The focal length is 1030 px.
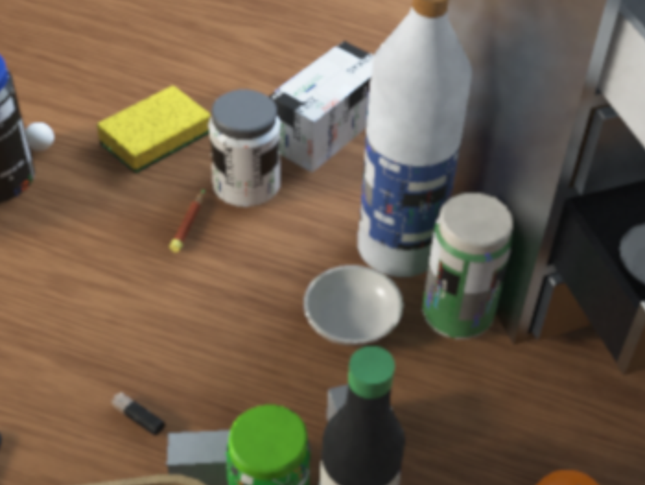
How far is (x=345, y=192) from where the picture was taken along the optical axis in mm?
1114

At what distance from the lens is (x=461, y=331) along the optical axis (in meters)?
0.970

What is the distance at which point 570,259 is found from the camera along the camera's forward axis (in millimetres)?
870

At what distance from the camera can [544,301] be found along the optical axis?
3.066ft

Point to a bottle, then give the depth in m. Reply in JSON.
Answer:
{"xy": [362, 463], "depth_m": 0.726}

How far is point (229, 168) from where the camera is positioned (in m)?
1.053

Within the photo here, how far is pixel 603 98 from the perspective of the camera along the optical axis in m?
0.761

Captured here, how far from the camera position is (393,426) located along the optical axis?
2.386 feet

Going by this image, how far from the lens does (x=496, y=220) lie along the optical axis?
35.54 inches
